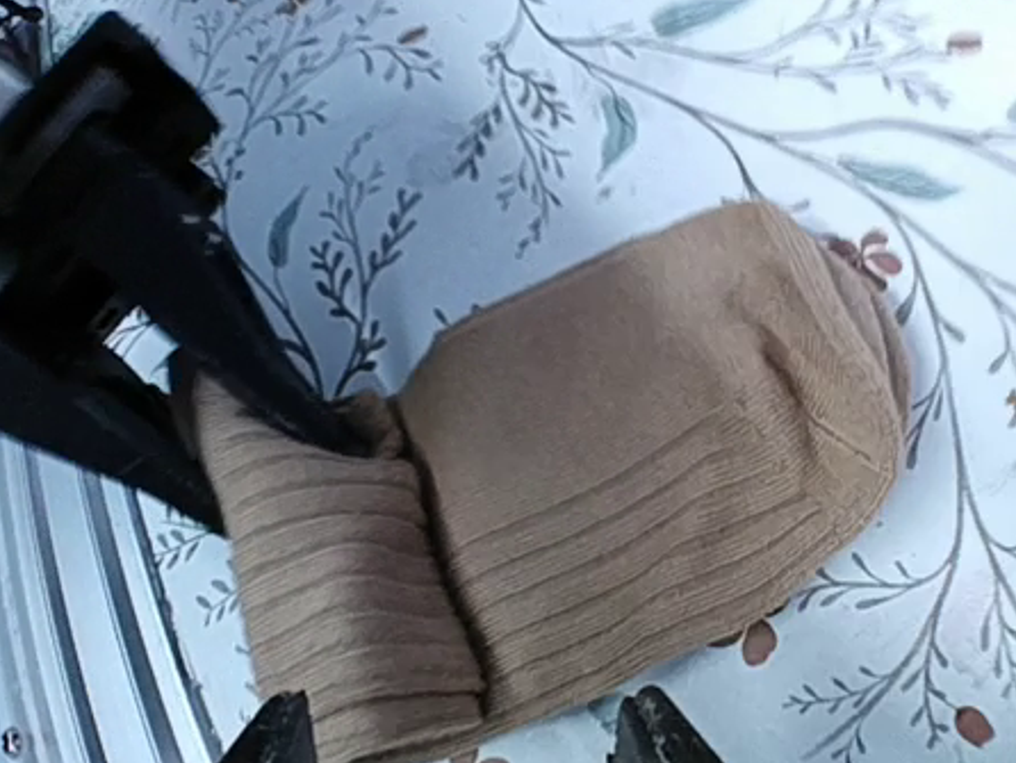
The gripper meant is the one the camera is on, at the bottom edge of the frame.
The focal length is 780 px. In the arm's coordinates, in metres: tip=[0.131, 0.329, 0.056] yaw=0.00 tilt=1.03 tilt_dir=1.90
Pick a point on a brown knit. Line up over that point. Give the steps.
Brown knit: pixel (650, 436)
Going straight down, the gripper lands at: (578, 719)
Gap right in the image ≈ 0.019 m
Gap up in the image ≈ 0.049 m
Image right, in the arm's axes = (cos(yaw), sin(yaw)) = (cos(0.00), sin(0.00)) = (1.000, 0.000)
Image up, in the arm's axes = (-sin(yaw), cos(yaw)) = (0.000, 1.000)
Move = gap right * image right + gap up * image up = 0.019 * (1.000, 0.000) + 0.049 * (0.000, 1.000) = (0.019, 0.049) m
Goal = tip + move = (0.131, 0.329) + (0.019, 0.049) = (0.150, 0.378) m
Length of the move = sqrt(0.019^2 + 0.049^2) = 0.053 m
Lined up before the move (within 0.02 m)? 0.053 >= 0.02, so no
